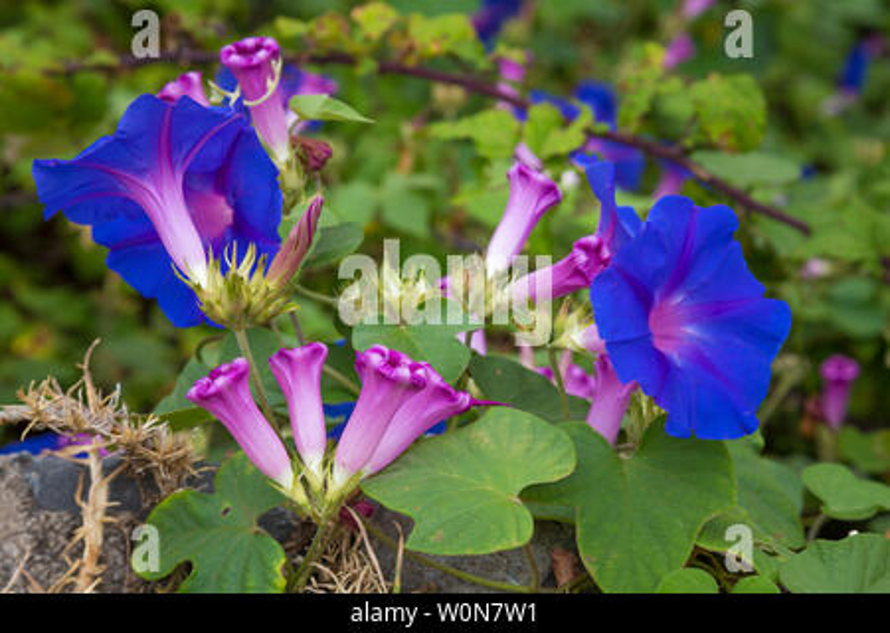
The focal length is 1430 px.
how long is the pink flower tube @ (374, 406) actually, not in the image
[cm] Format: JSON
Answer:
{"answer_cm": 4.6}
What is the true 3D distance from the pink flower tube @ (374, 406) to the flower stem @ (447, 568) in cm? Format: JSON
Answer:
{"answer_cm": 6.5}
